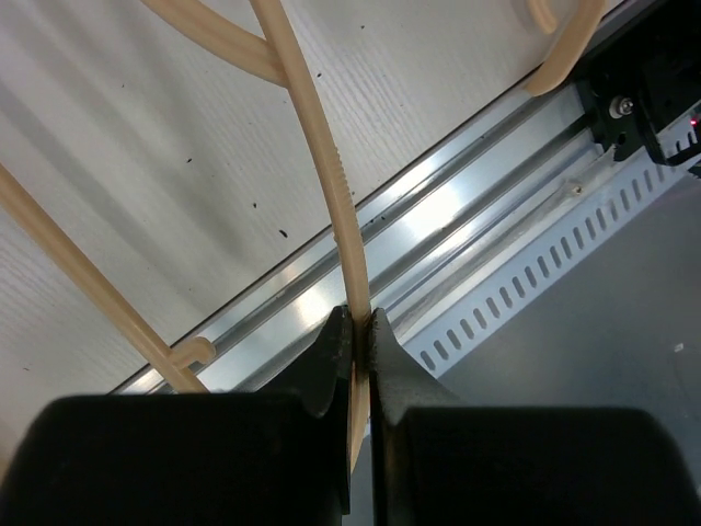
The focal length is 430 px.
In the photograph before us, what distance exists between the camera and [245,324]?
0.23 m

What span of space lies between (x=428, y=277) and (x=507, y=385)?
11.8cm

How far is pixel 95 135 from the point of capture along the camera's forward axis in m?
0.18

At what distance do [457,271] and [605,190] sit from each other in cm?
11.9

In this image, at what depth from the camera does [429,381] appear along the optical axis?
84mm

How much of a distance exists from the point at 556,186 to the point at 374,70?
0.14m

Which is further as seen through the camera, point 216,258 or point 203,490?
point 216,258

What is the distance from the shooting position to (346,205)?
0.12 meters

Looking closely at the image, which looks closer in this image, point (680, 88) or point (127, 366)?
point (127, 366)

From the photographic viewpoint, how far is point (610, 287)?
1.047 ft

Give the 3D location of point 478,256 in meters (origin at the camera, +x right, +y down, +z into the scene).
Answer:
(0.076, -0.004, 0.268)

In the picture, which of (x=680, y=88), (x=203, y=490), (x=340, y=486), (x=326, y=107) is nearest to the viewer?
(x=203, y=490)

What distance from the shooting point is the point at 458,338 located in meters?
0.28

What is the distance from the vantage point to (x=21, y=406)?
20.7 cm

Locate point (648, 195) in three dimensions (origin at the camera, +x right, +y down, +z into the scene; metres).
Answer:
(0.208, -0.049, 0.301)

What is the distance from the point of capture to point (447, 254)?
10.25 inches

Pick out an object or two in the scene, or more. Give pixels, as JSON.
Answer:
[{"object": "pale curved hanger", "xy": [317, 141]}]

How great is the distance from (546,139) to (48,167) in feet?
0.86
